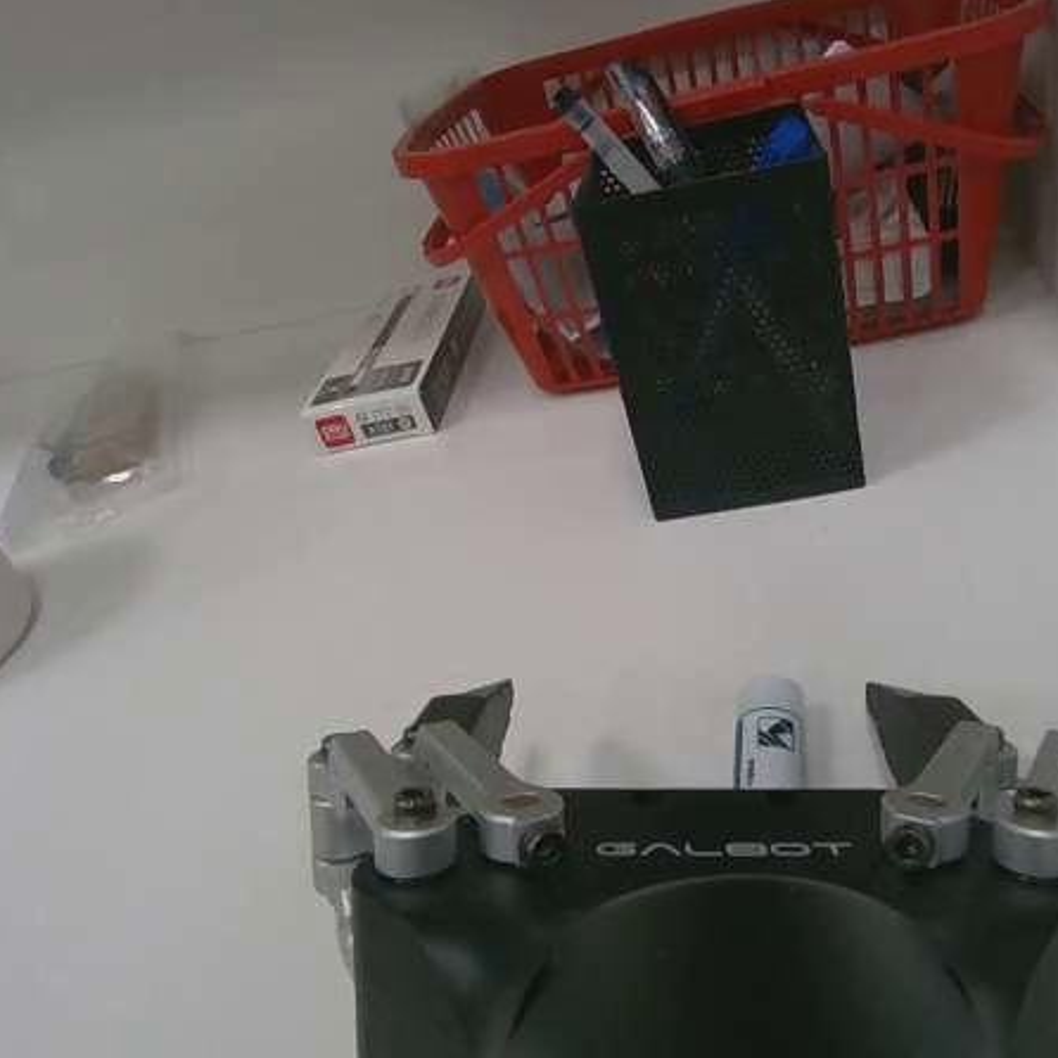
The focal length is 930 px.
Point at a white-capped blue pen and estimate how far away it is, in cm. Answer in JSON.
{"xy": [767, 734], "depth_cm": 20.9}
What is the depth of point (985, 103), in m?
0.31
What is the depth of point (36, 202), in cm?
55.7
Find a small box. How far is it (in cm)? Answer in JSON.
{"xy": [397, 364], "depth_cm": 42.3}
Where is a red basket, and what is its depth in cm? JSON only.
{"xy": [848, 110], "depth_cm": 30.6}
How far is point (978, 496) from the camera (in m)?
0.28
